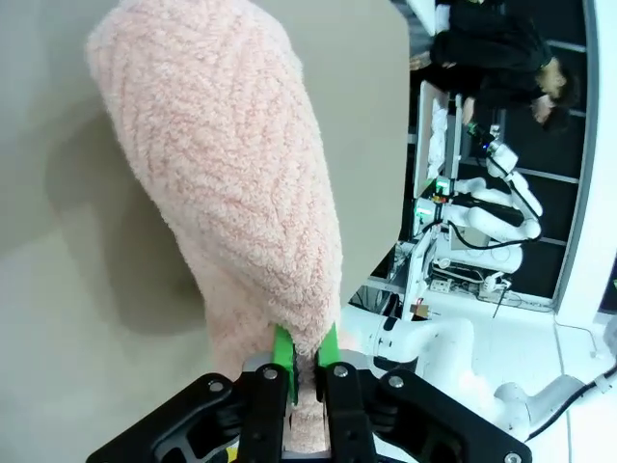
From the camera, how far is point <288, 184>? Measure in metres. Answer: 0.112
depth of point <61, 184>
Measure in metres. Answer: 0.160
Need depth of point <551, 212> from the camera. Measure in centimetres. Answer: 367.8
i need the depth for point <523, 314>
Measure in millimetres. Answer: 3854
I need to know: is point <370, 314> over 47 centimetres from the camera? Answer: yes
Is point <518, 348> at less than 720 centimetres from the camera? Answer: yes
